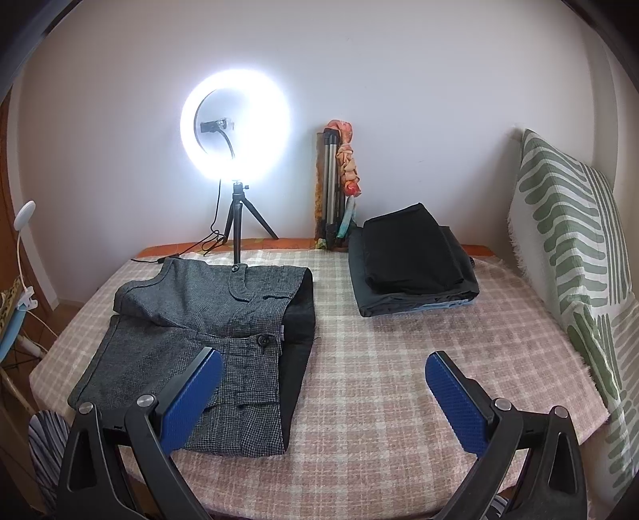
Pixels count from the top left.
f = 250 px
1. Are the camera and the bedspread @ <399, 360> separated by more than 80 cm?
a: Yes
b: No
b
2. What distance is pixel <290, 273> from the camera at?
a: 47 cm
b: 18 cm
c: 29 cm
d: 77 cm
a
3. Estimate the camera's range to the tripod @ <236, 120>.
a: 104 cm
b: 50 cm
b
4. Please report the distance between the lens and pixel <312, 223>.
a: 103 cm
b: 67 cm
b
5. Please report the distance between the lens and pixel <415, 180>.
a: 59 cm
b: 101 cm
a
